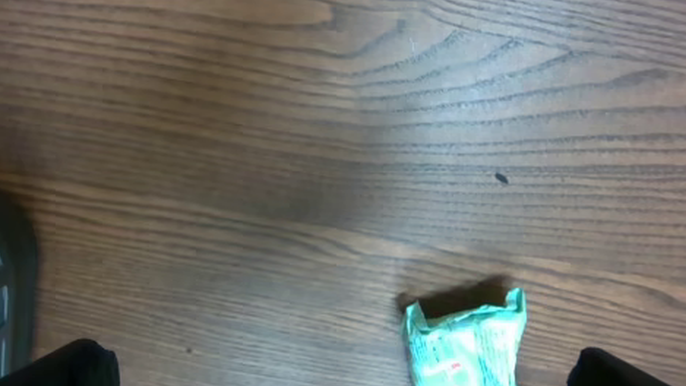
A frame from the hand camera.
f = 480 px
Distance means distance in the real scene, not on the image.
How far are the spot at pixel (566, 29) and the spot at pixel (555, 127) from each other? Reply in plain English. The distance from the spot at pixel (566, 29) to the spot at pixel (555, 127) is 52mm.
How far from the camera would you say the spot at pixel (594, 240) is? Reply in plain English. The camera depth at the spot at pixel (594, 240) is 283mm.
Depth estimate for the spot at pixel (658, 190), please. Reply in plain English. From the viewpoint of this photo, the spot at pixel (658, 190) is 276mm away.
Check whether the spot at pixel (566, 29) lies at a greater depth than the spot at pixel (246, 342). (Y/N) N
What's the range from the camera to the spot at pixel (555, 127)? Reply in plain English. In this image, the depth of the spot at pixel (555, 127) is roughly 268mm.
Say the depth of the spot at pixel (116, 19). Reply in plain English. Seen from the camera, the spot at pixel (116, 19) lies at a depth of 255mm.
